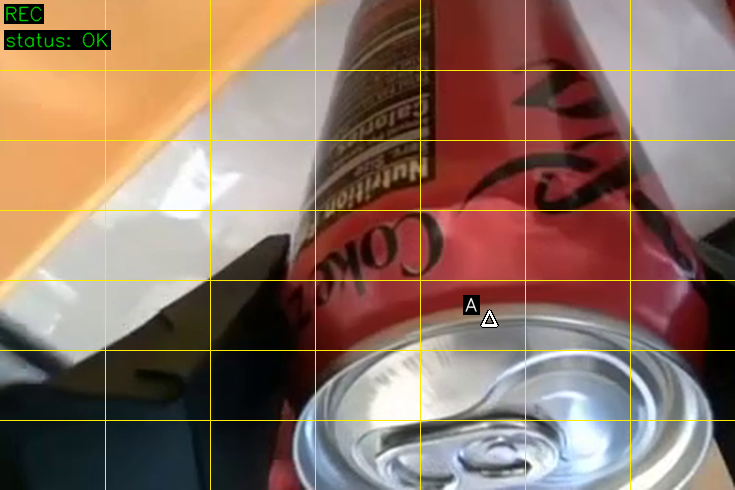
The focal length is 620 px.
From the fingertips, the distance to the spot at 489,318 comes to 4.1 centimetres.
